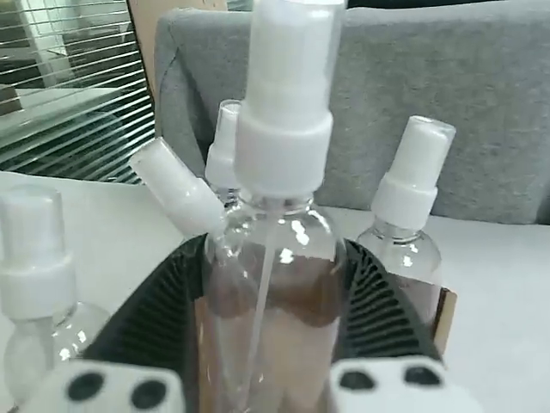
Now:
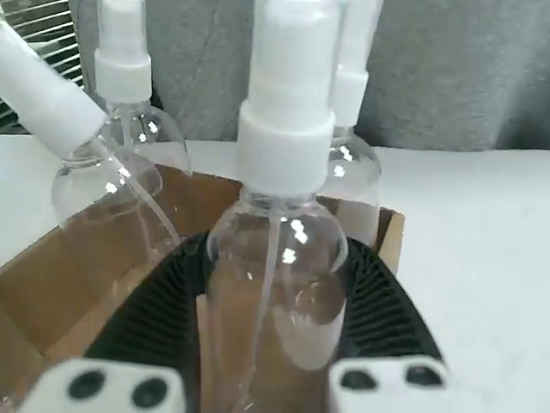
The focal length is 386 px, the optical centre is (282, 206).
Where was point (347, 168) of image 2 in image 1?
[414, 258]
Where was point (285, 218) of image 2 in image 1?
moved
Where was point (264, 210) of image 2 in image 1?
moved
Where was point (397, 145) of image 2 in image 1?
[441, 214]
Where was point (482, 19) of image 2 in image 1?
[527, 111]
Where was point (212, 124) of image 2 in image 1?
hidden
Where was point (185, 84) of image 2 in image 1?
hidden
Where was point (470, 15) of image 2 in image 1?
[516, 108]
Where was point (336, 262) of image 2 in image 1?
moved
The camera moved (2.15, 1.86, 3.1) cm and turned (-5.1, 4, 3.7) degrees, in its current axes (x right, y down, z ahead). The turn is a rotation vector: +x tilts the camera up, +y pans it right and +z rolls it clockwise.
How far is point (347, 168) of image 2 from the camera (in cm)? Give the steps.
In image 1: (414, 258)
Lens distortion: small
Without the rotation = (414, 258) rotated by (5.1, -4, -3.7) degrees = (386, 215)
Shift in y = 215 − 168 = 47 px
Pixels from centre = 215 − 206 = 9 px
Depth = (focal length × move down − pixels from centre × move ahead) ÷ shift = (386 × 1.86 − 9 × 3.1) ÷ 47 = (717.96 − 27.9) ÷ 47 = 690.06 ÷ 47 = 14.7 cm
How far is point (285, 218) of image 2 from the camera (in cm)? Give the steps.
In image 1: it moved, so can't triangulate
Depth ≈ 10.9 cm
